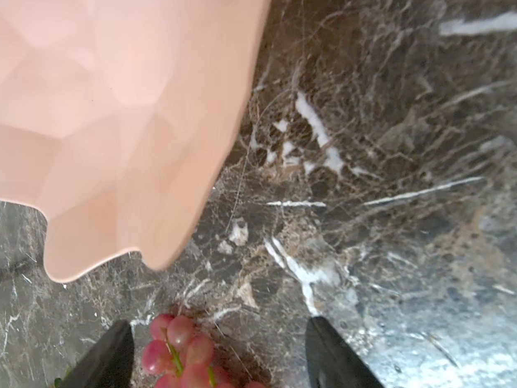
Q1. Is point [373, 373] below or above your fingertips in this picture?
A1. Below.

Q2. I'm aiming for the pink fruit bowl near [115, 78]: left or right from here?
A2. left

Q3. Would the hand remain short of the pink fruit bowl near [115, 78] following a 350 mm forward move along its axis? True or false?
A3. False.

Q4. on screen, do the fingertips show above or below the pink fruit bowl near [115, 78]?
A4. Below.

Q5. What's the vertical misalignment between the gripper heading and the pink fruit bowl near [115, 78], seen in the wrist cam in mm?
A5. up: 54

